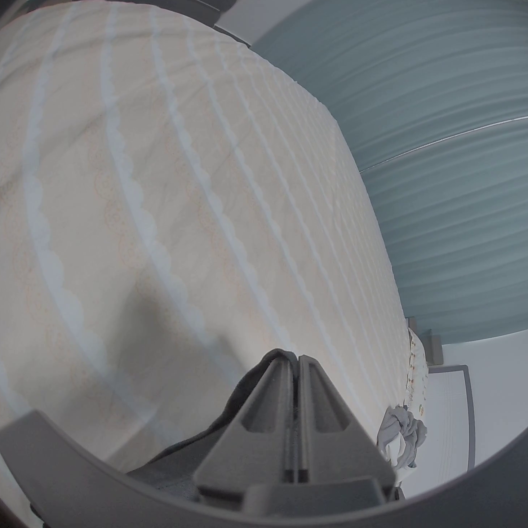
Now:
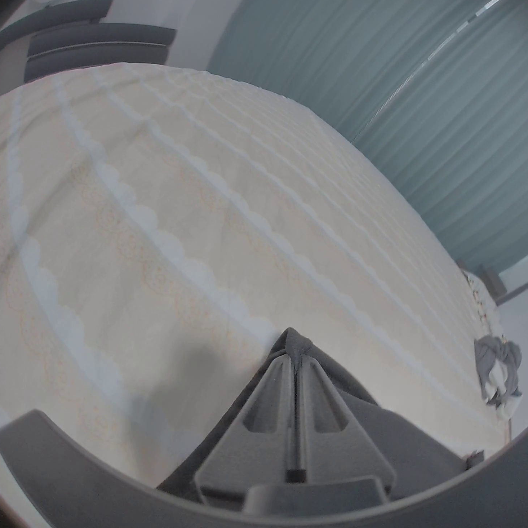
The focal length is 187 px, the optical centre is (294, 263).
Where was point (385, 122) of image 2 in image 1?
[400, 168]
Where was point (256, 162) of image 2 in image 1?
[214, 195]
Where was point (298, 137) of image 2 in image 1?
[295, 160]
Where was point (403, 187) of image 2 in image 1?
[388, 234]
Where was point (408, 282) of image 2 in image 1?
[333, 357]
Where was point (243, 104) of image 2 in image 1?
[254, 101]
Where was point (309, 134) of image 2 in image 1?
[312, 157]
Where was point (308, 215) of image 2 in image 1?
[244, 281]
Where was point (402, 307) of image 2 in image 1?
hidden
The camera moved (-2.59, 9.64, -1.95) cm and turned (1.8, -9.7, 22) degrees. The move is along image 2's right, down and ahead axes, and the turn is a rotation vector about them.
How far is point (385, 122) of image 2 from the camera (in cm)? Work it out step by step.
Match in image 1: (400, 168)
Lens distortion: too large to triangulate
Depth: about 104.3 cm
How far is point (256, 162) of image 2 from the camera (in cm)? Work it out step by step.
Match in image 1: (214, 195)
Lens distortion: too large to triangulate
Depth: about 22.5 cm
